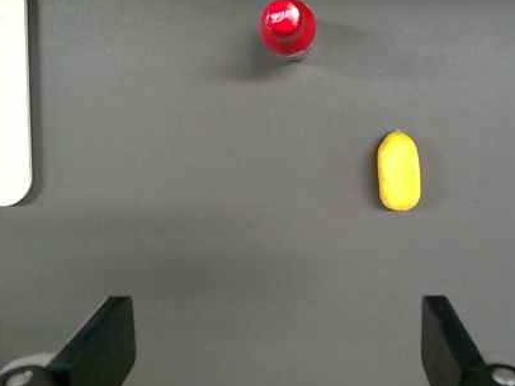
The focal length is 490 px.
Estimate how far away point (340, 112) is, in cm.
56.1
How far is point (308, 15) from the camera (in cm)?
42.7
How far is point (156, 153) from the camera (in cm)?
56.6
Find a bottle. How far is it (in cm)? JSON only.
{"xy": [289, 31], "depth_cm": 39.0}
